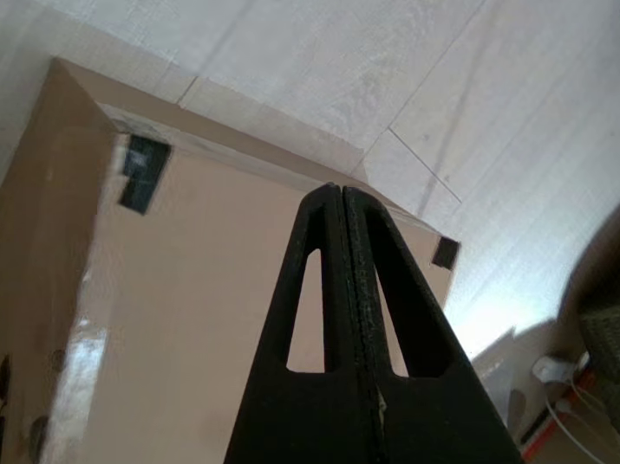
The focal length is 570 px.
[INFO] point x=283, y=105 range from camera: 46.6 centimeters.
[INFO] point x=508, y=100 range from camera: 65.0 centimeters.
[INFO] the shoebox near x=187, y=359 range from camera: 33.9 centimeters.
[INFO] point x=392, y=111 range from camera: 54.4 centimeters.
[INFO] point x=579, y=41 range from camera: 67.2 centimeters.
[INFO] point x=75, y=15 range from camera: 34.2 centimeters.
